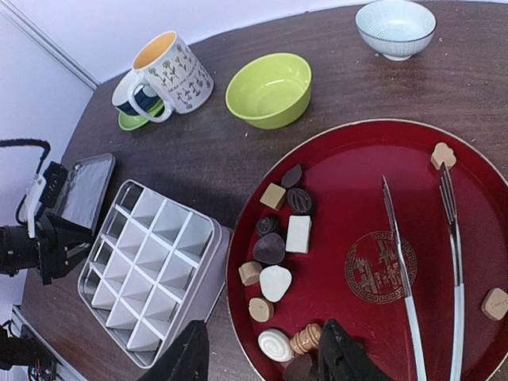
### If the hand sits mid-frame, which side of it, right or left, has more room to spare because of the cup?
right

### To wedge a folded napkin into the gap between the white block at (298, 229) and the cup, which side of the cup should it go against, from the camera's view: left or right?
right

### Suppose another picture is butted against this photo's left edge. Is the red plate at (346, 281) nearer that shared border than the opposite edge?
no

